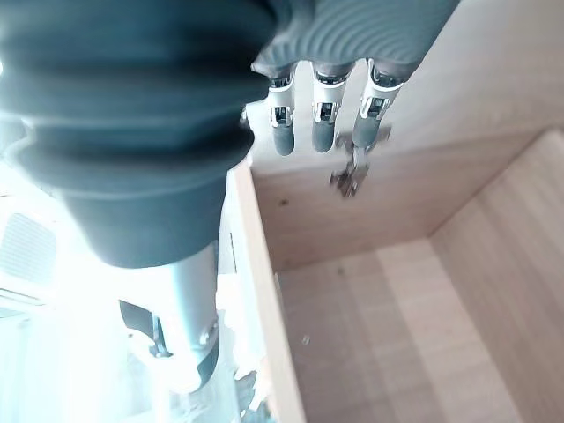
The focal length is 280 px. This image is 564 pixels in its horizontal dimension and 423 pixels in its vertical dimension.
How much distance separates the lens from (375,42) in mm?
71

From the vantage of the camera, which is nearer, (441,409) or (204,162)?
(204,162)

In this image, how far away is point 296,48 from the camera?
0.231 feet

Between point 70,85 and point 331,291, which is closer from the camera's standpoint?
point 70,85

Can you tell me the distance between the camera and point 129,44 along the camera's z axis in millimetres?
44

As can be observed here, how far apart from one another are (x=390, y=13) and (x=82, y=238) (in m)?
0.10

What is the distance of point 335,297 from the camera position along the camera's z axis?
0.50m

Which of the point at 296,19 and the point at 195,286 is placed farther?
the point at 195,286

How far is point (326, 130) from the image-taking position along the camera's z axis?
177 mm

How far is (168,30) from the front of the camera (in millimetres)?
44

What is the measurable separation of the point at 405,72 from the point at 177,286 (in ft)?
0.37

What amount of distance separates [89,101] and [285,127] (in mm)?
134

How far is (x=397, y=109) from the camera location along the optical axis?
0.28 m

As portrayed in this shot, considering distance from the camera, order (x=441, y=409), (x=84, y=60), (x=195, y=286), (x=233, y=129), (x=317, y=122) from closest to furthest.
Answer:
1. (x=84, y=60)
2. (x=233, y=129)
3. (x=195, y=286)
4. (x=317, y=122)
5. (x=441, y=409)

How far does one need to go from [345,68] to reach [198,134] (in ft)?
0.31

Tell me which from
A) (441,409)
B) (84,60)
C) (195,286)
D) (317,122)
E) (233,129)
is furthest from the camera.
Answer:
(441,409)

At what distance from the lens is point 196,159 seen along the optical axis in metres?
0.06

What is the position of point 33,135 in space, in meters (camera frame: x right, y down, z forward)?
(-0.045, -0.017, 0.054)

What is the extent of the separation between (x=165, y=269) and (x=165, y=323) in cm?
4.7

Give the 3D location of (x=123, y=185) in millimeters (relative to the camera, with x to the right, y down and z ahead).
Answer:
(-31, -9, 60)

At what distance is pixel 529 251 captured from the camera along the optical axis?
1.230 feet

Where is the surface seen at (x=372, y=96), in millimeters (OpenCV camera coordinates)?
(51, -63, 137)
